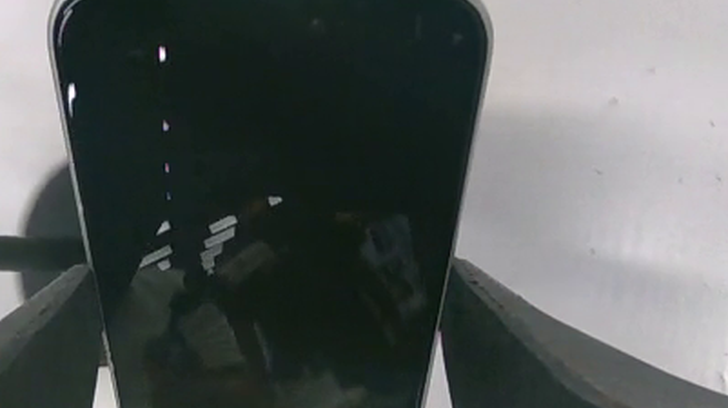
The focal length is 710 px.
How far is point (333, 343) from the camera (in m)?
0.148
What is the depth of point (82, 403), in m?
0.128
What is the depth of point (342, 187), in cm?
12.7
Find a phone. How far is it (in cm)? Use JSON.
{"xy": [275, 113], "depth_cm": 11.9}
